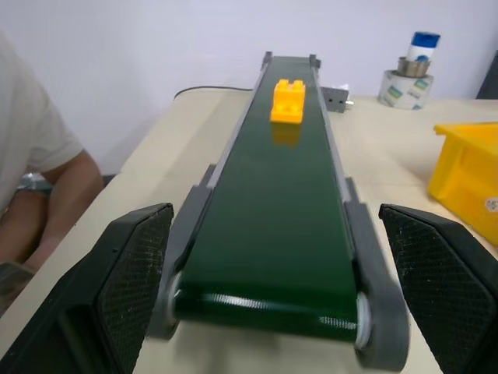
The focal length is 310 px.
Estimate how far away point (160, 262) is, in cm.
9.2
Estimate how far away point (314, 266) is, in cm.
13.0
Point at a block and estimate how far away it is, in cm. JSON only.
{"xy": [287, 101], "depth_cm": 29.2}
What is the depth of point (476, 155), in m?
0.27
